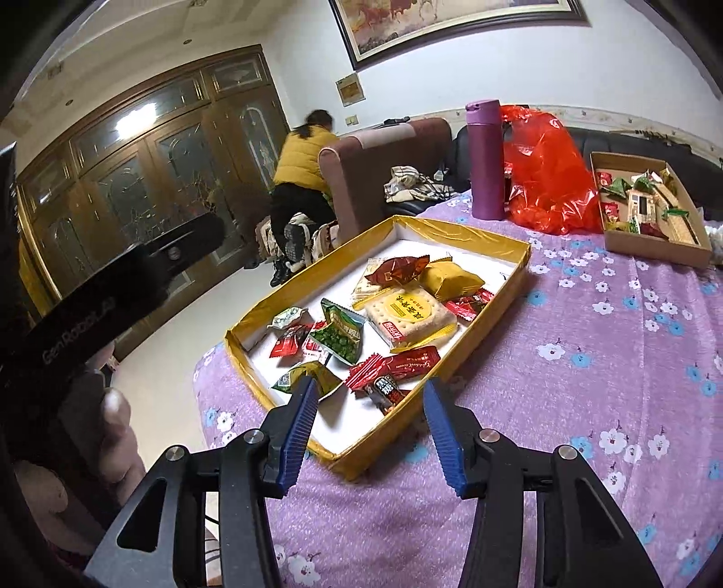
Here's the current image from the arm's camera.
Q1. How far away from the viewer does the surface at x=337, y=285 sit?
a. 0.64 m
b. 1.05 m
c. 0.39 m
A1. c

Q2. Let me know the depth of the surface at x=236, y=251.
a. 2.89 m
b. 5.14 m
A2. a

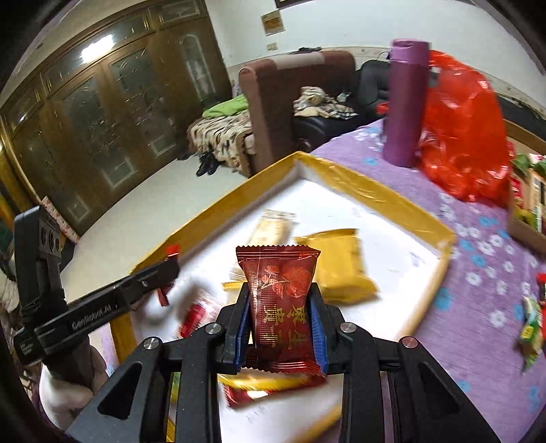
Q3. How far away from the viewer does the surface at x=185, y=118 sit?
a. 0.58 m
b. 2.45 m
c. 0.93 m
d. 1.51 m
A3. b

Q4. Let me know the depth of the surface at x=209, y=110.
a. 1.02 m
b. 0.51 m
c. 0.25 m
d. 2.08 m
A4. d

